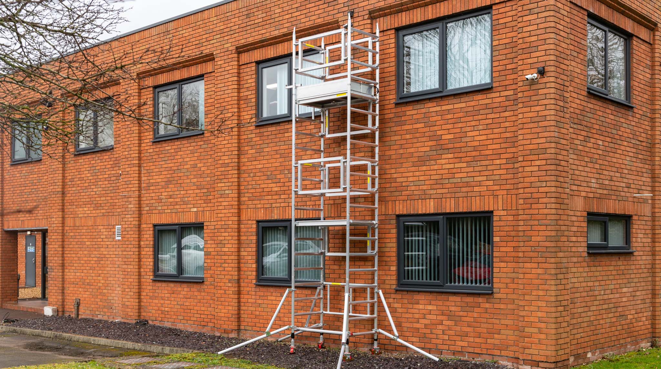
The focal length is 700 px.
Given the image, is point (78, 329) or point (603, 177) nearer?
point (603, 177)

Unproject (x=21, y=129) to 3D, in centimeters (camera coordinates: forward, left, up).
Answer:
(918, 404, 72)

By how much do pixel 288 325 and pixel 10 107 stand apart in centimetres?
581

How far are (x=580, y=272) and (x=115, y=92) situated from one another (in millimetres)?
11450

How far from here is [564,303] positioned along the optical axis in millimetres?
9469

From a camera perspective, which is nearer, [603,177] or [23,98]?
[603,177]

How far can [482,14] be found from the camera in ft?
33.9

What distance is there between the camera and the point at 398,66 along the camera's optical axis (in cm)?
1119

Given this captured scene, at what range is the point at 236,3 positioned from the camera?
13508mm

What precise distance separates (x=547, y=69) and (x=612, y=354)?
4454 mm

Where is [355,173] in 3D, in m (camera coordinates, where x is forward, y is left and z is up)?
(10.67, -0.39, 0.16)

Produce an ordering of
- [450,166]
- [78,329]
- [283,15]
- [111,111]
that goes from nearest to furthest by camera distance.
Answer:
[111,111]
[450,166]
[283,15]
[78,329]

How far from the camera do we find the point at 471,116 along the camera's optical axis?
10.2 meters

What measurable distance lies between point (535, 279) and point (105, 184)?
1071 centimetres

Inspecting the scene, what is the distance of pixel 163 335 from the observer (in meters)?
13.6

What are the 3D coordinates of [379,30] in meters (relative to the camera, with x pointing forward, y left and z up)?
(11.34, -0.79, 2.49)

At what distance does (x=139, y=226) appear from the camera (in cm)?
1545

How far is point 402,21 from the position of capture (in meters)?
11.1

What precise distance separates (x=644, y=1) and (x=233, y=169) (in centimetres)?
779

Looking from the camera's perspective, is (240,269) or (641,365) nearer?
(641,365)

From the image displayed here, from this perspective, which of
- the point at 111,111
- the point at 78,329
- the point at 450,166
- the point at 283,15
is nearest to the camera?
the point at 111,111

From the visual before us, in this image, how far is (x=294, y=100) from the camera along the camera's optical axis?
1147 centimetres

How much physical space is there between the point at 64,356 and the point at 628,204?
391 inches
